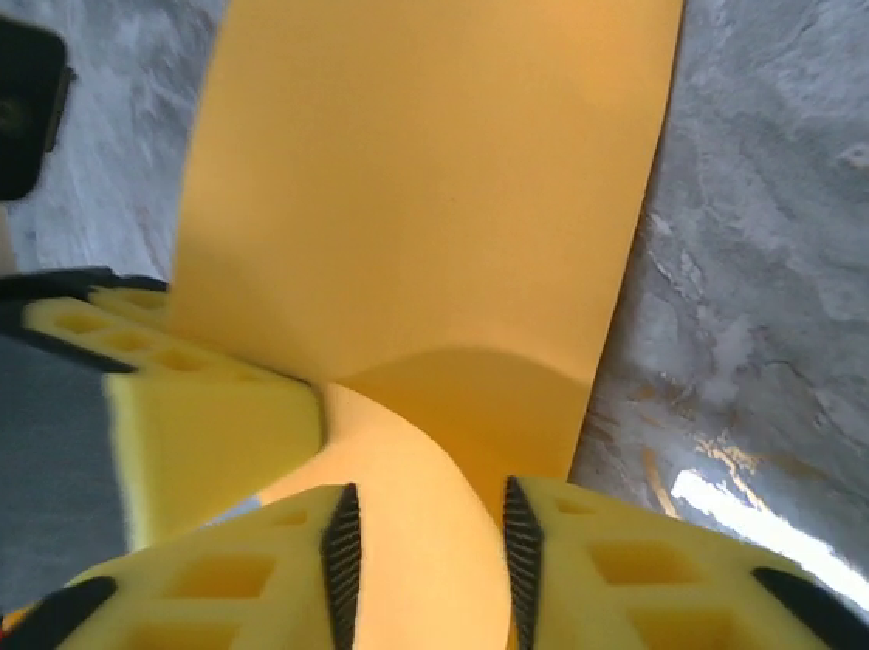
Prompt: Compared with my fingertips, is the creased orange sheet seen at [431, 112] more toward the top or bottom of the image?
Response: The creased orange sheet seen at [431, 112] is nearer the top of the image than the fingertips.

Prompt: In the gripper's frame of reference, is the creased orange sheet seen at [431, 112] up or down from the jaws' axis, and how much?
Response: Go 4.9 centimeters up.

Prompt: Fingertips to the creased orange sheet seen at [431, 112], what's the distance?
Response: Something like 8.1 centimeters.

